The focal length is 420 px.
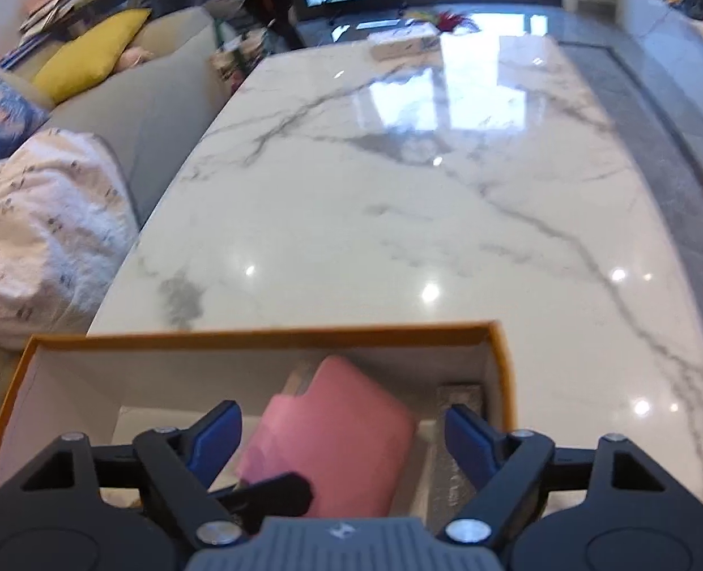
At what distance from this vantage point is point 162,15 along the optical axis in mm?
1401

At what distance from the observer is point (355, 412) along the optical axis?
191 millimetres

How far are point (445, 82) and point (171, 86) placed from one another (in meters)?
0.883

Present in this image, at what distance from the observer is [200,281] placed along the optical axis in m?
0.403

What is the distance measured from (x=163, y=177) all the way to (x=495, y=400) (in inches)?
43.36

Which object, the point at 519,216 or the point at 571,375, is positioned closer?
the point at 571,375

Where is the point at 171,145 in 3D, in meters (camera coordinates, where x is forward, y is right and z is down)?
(1.070, -0.501, -0.399)

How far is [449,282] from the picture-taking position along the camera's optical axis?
33.5 cm

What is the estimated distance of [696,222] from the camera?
0.792 meters

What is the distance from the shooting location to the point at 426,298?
0.331m

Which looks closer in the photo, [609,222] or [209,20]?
[609,222]

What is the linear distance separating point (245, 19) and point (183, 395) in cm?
172.6

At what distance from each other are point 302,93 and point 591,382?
580mm

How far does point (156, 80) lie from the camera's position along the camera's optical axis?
1034mm

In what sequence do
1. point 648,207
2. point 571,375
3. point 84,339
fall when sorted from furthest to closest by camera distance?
1. point 648,207
2. point 571,375
3. point 84,339

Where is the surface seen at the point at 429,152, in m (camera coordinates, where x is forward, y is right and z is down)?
(0.450, 0.086, -0.149)

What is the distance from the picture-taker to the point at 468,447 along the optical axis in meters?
0.099

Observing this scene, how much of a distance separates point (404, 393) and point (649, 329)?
213 millimetres

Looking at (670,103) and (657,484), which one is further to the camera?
(670,103)

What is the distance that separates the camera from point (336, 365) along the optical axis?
195 mm

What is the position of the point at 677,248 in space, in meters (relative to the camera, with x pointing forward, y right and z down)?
(0.763, 0.752, -0.095)

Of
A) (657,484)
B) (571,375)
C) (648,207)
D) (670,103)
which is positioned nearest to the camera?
(657,484)

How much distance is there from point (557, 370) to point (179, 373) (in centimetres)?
24.9
